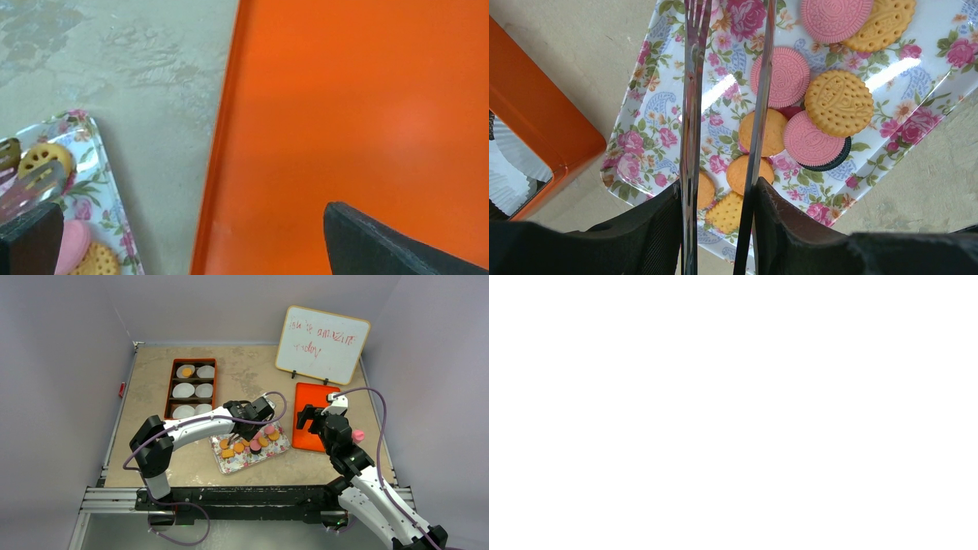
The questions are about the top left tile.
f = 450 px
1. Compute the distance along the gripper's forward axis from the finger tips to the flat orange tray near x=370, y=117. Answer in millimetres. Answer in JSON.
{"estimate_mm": 148}
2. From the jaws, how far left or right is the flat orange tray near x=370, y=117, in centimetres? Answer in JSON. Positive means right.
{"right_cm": 12.8}
